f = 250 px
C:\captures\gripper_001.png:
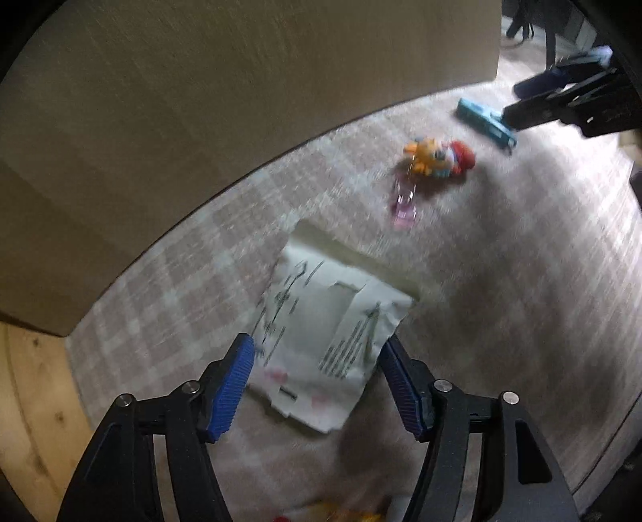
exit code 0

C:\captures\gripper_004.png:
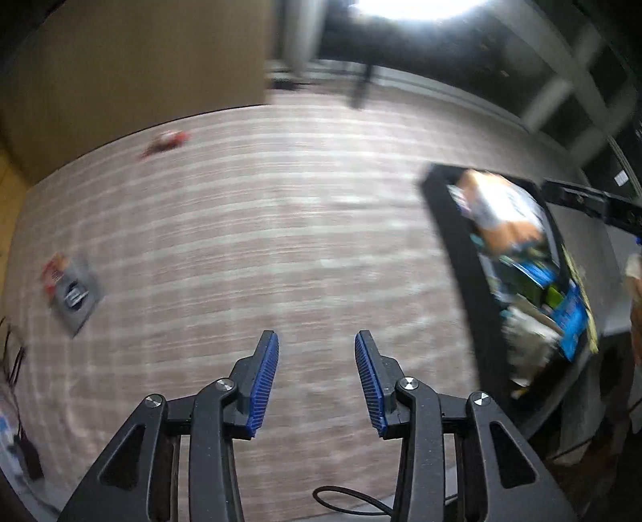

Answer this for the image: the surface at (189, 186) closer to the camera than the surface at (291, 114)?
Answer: Yep
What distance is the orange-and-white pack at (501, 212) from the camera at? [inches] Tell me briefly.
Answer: About 8.6 inches.
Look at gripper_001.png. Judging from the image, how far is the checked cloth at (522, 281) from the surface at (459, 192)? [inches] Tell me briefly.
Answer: My estimate is 2.5 inches.
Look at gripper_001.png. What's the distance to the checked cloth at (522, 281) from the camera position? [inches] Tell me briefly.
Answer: Approximately 4.2 inches.
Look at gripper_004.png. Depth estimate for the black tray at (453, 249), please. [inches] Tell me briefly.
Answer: I'd estimate 10.0 inches.
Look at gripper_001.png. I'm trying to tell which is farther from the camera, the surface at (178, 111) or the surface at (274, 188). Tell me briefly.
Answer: the surface at (274, 188)
